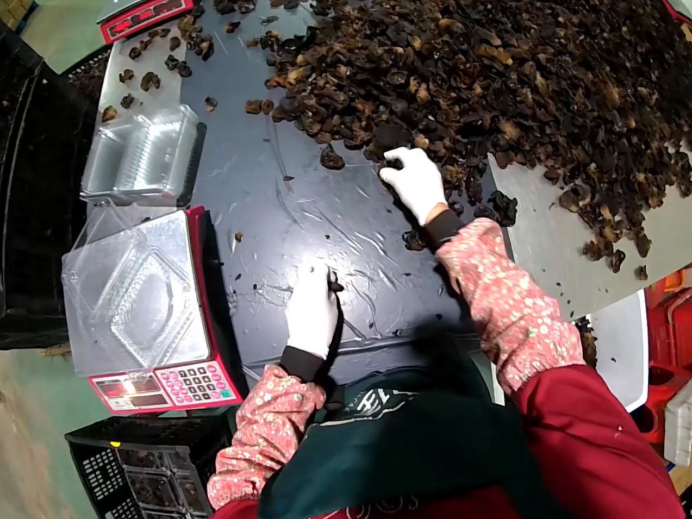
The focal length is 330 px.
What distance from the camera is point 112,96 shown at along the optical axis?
22.77 inches

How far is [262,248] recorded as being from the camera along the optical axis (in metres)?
0.537

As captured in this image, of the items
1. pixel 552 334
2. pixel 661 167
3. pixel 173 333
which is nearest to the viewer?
pixel 552 334

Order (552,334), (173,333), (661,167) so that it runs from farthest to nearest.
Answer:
1. (661,167)
2. (173,333)
3. (552,334)

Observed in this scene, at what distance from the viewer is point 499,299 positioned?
35.7 centimetres

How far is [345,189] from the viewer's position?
21.61 inches

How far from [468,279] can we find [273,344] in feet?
1.049

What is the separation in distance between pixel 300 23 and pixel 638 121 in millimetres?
776

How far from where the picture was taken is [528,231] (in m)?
0.529

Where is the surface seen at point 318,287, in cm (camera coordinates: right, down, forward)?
(-3.8, 3.9, 45.8)

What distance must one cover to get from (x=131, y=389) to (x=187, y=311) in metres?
0.217

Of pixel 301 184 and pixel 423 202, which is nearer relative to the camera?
pixel 423 202

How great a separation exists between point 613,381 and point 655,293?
809 millimetres

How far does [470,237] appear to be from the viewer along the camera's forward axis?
1.234 feet

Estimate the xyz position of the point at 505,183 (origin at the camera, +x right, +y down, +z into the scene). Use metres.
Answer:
(0.290, -0.139, 0.545)

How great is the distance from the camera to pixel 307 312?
45.0 centimetres

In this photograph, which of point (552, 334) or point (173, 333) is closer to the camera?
point (552, 334)

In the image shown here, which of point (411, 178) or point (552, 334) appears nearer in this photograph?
point (552, 334)

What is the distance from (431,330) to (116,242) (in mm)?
525

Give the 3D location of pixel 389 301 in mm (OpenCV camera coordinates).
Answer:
(69, 67, 520)

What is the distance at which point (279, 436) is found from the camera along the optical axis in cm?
36.3

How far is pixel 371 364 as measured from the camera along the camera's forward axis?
51.0 centimetres

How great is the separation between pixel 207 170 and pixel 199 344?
0.323m
